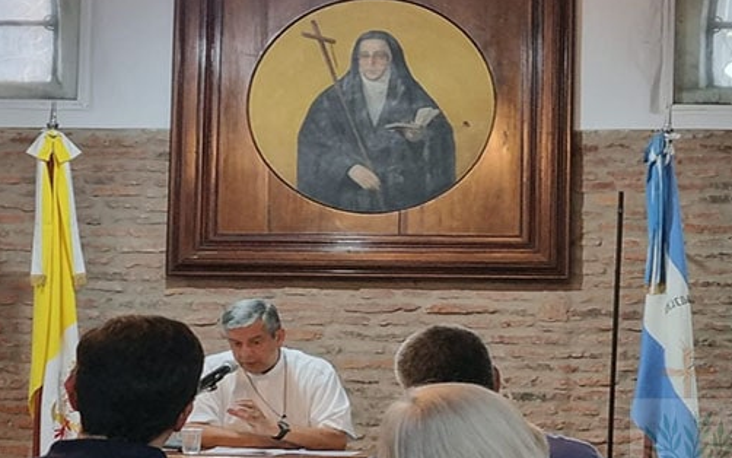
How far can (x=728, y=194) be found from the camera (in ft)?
26.3

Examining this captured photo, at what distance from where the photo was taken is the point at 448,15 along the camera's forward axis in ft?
26.7

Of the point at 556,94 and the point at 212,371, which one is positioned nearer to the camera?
the point at 212,371

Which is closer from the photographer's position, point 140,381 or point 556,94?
point 140,381

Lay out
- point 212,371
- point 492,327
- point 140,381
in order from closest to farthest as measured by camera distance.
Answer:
point 140,381
point 212,371
point 492,327

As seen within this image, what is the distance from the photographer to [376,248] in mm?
8018

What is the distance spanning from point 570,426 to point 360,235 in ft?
4.92

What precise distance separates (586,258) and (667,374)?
2.79 ft

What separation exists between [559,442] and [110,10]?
5.21 metres

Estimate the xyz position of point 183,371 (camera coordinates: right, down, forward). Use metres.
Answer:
(-0.36, 0.28, 2.92)

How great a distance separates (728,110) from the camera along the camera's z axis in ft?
26.4

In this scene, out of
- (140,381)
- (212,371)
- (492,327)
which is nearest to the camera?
(140,381)

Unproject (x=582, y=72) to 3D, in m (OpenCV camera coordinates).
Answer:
(1.15, -0.83, 8.10)

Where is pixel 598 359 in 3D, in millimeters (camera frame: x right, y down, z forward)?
(1223, 687, 8003)

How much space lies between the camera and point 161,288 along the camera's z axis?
8.11 metres

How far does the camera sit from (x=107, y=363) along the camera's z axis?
2.89 metres

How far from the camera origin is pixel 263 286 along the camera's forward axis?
8.08 meters

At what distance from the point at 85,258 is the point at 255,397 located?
1.65m

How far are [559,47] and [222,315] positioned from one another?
7.64 feet

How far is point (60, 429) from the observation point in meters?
7.46

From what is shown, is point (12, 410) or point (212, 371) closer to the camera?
point (212, 371)

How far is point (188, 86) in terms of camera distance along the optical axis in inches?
320

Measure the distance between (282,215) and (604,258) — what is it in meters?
1.72
